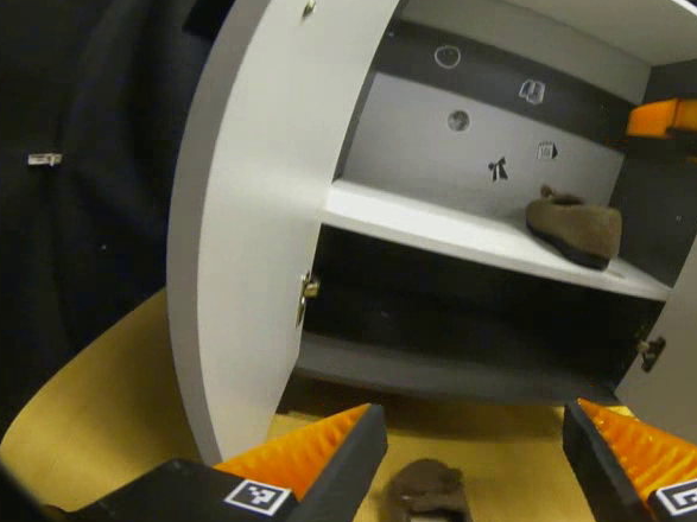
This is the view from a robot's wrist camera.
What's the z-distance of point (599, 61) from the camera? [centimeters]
47.8 cm

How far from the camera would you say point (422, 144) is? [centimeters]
59.3 cm

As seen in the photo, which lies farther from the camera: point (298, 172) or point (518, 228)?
Point (518, 228)

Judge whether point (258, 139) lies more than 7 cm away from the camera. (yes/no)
Yes

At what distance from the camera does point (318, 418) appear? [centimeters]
49.4 cm

